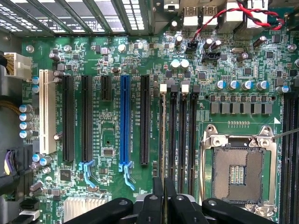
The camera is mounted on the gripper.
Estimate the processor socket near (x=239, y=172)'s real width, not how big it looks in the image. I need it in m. 0.049
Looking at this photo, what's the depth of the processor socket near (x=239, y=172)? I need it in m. 0.190
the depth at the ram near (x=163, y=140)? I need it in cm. 19.2
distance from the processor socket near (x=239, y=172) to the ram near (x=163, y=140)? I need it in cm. 8.6
